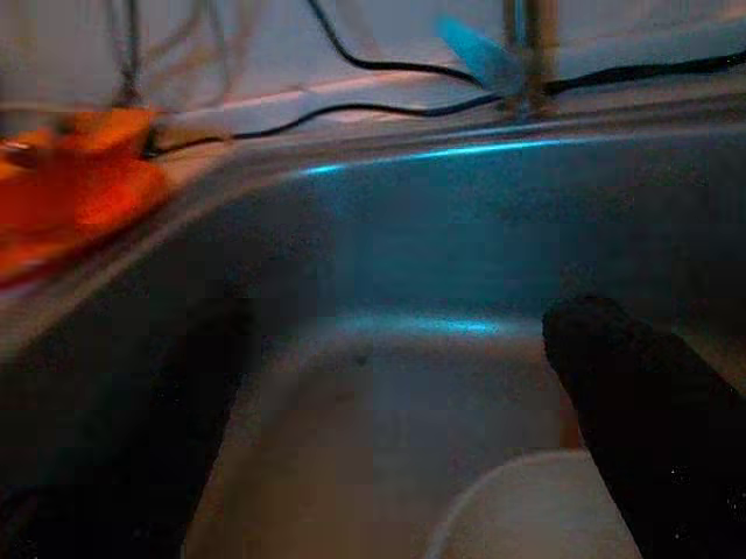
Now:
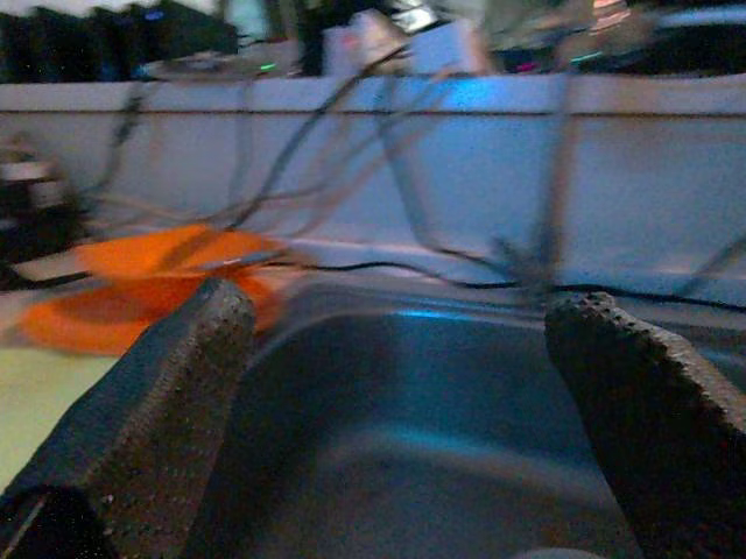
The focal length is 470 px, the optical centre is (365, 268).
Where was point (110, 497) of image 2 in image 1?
on the gripper
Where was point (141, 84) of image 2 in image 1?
out of view
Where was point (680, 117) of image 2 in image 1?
out of view
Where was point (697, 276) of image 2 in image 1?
out of view
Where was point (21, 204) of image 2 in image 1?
out of view
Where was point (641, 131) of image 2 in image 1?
out of view
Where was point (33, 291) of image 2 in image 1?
out of view
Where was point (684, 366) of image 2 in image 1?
on the gripper
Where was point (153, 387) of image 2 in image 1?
on the gripper
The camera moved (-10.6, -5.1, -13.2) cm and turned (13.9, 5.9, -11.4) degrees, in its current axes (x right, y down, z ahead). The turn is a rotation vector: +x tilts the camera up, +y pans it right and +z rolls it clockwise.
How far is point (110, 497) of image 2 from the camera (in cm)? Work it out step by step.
Same point in image 1: it moves with the camera, so can't triangulate
Depth ≈ 5.4 cm
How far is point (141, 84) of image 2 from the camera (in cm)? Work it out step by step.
Same point in image 1: out of view, so can't triangulate
Depth ≈ 61.8 cm
